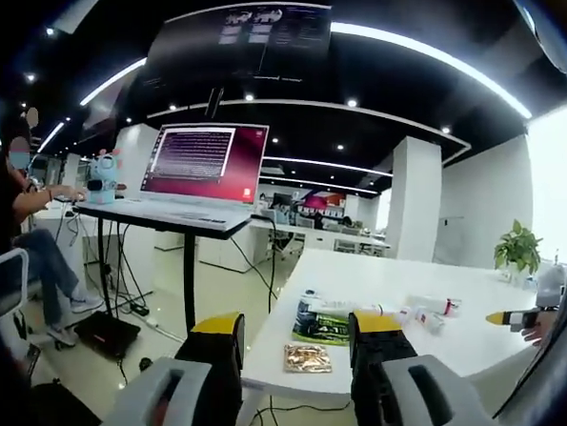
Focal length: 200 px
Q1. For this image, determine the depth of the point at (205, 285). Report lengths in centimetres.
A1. 207.8

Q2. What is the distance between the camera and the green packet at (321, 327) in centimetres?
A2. 31.3

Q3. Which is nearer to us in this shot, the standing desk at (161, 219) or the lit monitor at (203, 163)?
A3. standing desk

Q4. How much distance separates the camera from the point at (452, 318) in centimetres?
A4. 31.1

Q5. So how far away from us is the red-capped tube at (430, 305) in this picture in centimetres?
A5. 36.3

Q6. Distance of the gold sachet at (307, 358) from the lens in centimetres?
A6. 22.3

